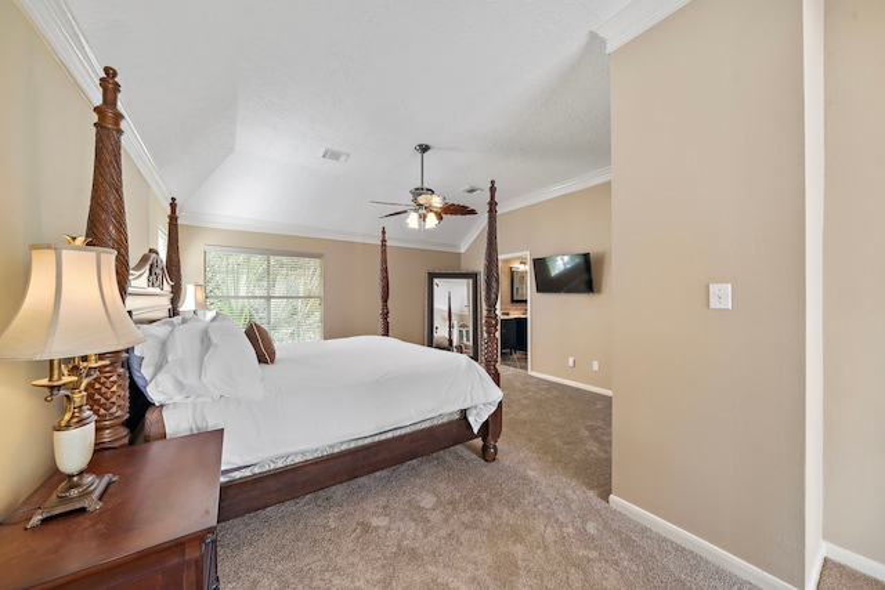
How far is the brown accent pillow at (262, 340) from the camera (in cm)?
249.8
